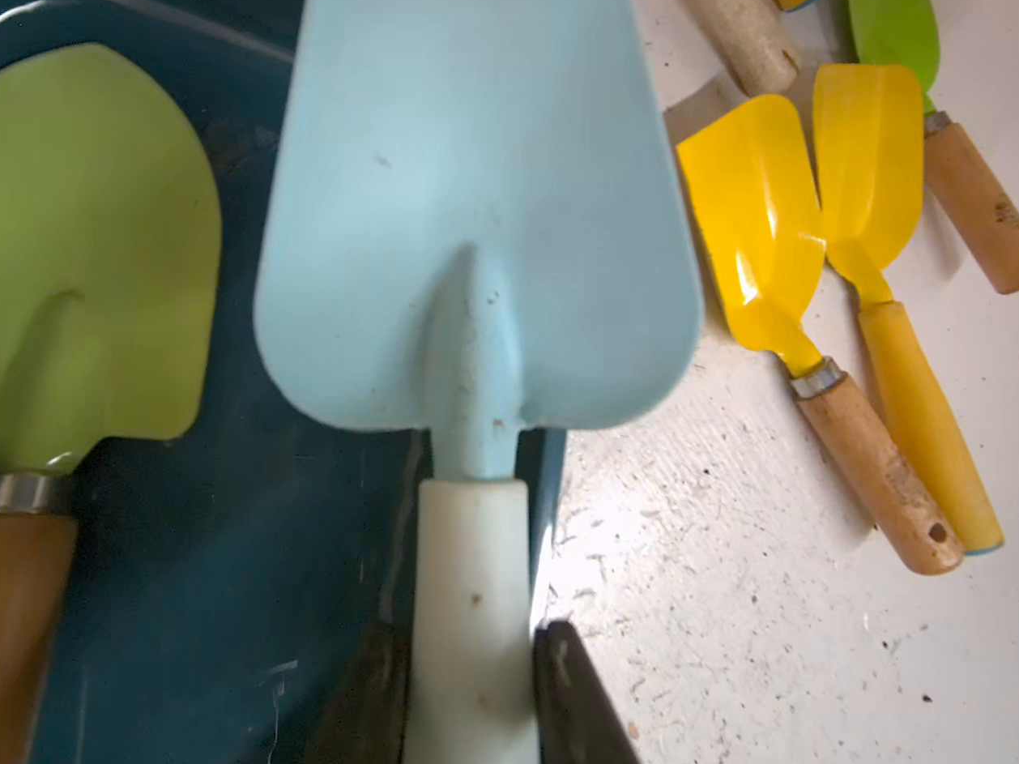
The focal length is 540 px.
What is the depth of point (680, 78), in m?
0.232
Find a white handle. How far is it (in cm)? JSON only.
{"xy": [471, 731], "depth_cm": 7.3}
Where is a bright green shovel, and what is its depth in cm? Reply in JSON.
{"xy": [49, 254], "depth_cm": 13.5}
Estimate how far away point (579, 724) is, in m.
0.069
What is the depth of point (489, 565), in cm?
7.8
